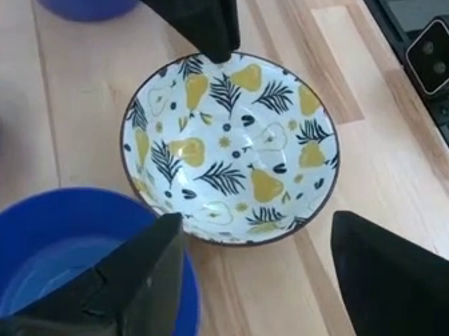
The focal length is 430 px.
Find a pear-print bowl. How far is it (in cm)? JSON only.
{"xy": [229, 136], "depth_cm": 27.7}
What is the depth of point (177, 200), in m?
0.25
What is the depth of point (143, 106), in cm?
24.6
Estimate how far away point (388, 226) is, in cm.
28.7
